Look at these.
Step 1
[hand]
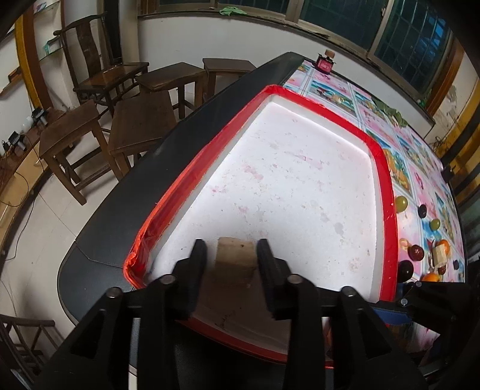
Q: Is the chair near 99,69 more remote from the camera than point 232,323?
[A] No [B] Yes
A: [B]
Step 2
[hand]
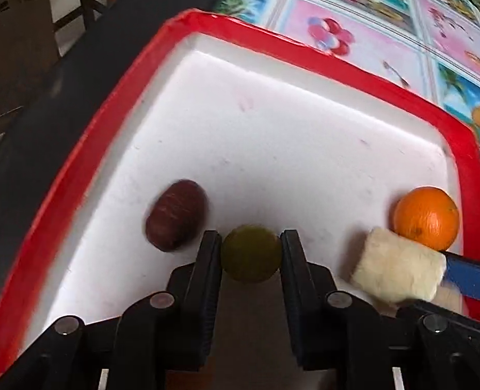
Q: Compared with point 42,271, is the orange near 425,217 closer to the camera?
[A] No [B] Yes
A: [A]
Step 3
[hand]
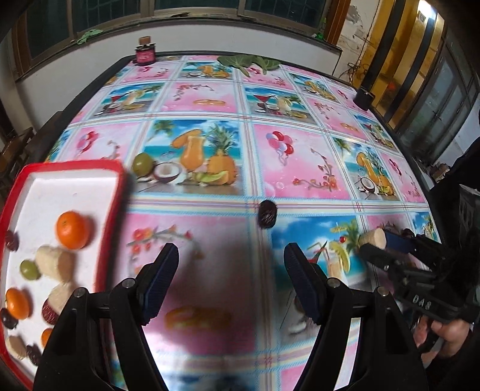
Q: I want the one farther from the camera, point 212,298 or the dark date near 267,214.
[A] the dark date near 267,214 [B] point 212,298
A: [A]
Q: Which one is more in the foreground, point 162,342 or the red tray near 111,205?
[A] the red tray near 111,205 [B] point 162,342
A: [B]
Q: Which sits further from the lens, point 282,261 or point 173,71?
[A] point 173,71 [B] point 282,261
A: [A]
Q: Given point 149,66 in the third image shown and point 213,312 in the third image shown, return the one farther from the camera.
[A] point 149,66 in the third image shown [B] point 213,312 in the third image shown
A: [A]
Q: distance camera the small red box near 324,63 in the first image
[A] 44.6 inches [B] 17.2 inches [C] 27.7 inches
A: [B]
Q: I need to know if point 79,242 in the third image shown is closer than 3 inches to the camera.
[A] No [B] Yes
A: [A]
